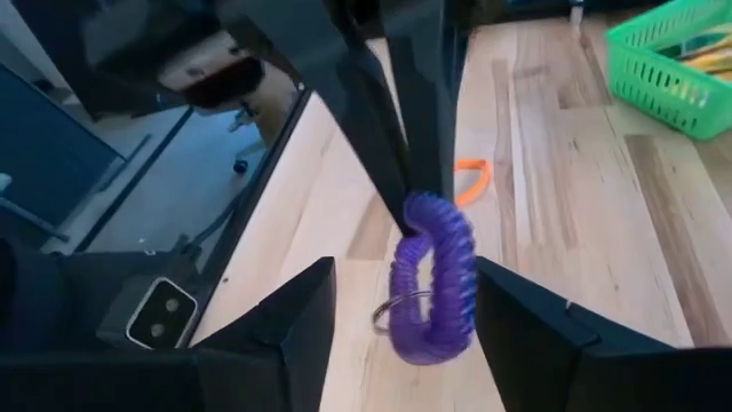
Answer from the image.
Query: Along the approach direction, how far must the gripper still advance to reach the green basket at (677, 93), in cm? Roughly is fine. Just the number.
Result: 19
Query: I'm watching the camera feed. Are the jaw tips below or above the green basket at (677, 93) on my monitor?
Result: below
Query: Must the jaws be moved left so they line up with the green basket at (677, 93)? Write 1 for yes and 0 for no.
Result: 0
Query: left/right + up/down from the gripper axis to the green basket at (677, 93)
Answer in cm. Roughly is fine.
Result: right by 22 / up by 4
